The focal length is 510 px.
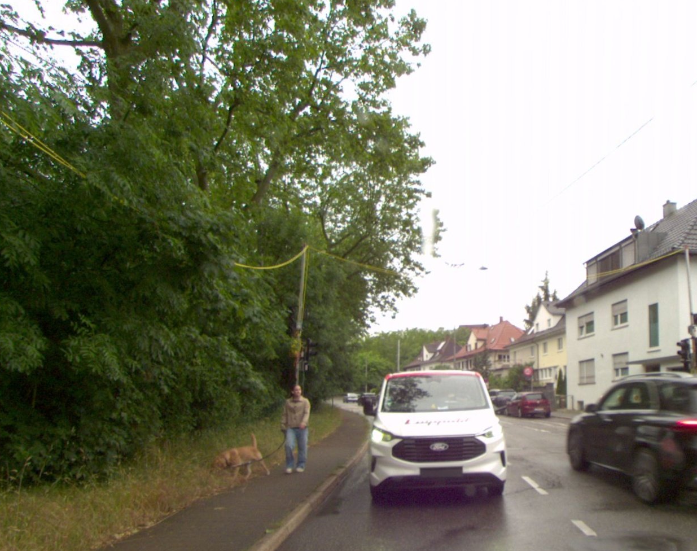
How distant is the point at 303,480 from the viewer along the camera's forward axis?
9004 mm

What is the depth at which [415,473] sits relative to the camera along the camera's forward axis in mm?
6404

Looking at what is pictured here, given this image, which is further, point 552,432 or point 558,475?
point 552,432

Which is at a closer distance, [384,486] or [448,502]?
[384,486]

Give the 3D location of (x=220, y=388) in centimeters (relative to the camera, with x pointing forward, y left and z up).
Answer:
(1077, 248, -229)

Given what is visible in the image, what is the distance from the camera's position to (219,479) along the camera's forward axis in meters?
8.68

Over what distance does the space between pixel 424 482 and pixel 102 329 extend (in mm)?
4186

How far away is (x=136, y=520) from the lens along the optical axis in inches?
228

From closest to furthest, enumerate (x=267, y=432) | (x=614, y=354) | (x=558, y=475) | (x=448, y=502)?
(x=448, y=502) < (x=558, y=475) < (x=267, y=432) < (x=614, y=354)

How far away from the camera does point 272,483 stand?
882 centimetres

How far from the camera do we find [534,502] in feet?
22.3

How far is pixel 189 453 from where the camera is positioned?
9796 millimetres

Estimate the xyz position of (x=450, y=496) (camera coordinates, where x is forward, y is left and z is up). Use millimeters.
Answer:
(7361, -1548, -3374)

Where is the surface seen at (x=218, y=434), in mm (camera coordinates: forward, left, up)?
(11748, 2809, -3549)

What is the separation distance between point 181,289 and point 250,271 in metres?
7.08

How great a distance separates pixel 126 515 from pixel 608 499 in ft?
20.8

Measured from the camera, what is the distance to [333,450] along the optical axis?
1355cm

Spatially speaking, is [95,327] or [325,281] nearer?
[95,327]

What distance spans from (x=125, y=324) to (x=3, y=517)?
97.2 inches

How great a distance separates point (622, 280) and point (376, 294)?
1428 centimetres

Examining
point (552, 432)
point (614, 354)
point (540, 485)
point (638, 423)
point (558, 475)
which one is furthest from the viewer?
point (614, 354)

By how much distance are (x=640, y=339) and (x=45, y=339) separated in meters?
25.6

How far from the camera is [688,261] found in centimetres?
2195
